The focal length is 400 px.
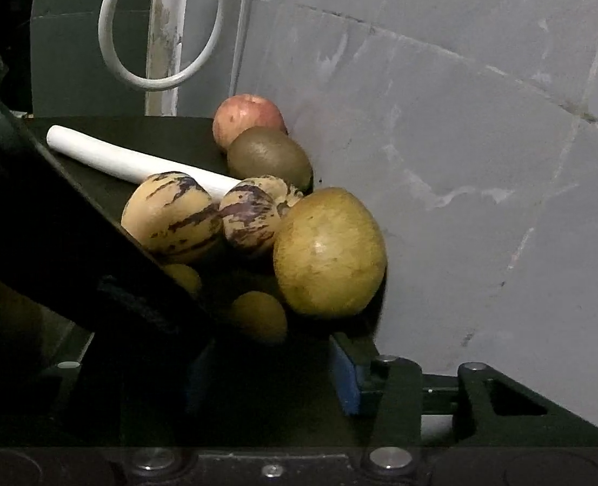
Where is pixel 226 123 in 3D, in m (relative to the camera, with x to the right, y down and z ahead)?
(-0.059, -0.100, 0.323)

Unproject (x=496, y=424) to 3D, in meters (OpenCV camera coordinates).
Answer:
(0.038, 0.034, 0.065)

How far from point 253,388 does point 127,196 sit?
0.176m

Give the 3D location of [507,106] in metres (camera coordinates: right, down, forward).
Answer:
(0.073, -0.047, 0.122)

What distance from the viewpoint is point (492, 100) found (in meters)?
0.128

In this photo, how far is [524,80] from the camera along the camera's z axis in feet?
0.367

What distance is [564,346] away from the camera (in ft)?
0.328

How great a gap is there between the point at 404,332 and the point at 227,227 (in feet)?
0.348

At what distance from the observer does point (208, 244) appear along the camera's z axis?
206 millimetres

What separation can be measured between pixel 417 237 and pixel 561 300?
8.1cm

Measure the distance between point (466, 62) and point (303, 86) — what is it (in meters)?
0.195

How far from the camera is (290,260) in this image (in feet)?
0.610

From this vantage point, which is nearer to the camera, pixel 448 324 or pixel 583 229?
pixel 583 229

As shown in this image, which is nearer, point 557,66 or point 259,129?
point 557,66

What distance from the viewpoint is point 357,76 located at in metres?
0.227

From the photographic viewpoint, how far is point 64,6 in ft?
2.431

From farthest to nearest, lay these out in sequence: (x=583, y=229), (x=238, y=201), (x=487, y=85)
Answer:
(x=238, y=201) > (x=487, y=85) > (x=583, y=229)

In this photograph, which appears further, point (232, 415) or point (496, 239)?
point (232, 415)

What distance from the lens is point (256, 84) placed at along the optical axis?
474 mm

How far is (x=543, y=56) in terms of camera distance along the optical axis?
0.102 metres

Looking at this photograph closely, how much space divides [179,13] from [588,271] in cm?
66.0

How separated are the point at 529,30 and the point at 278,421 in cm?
17.6

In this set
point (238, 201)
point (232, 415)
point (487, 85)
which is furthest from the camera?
point (238, 201)
